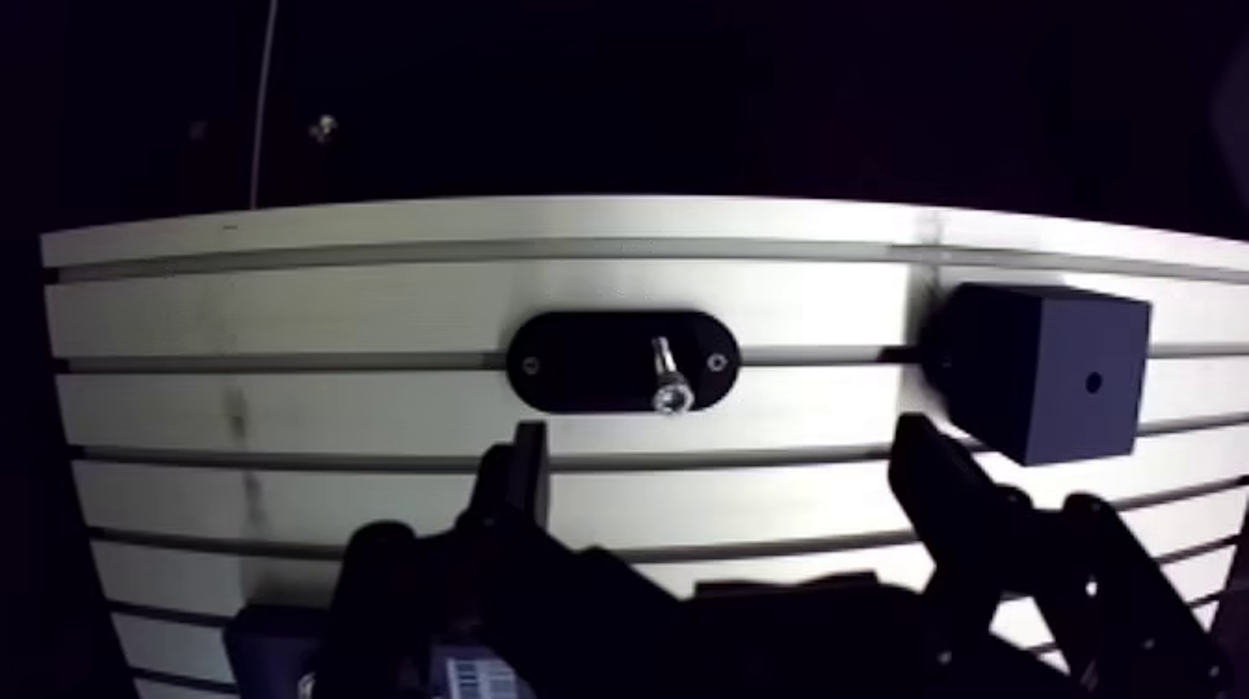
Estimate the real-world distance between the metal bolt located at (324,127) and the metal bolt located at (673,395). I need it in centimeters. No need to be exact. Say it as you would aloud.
twenty centimetres
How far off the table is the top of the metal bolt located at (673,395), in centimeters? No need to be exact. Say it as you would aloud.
six centimetres
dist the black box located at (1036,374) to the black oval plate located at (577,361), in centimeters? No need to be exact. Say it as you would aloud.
twenty centimetres
